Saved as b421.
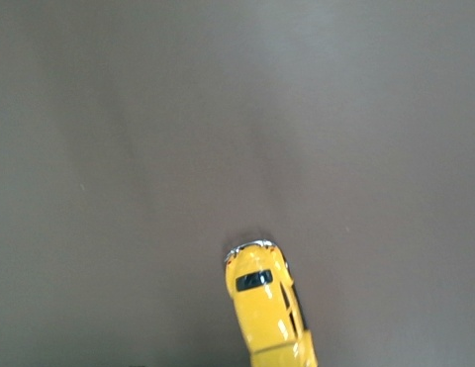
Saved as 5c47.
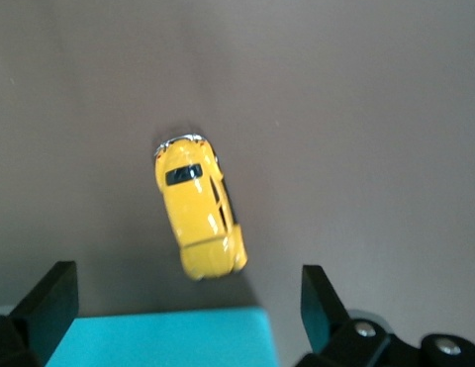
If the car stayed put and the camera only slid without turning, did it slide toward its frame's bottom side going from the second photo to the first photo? no
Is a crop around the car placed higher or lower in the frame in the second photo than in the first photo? higher
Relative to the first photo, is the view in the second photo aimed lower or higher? lower
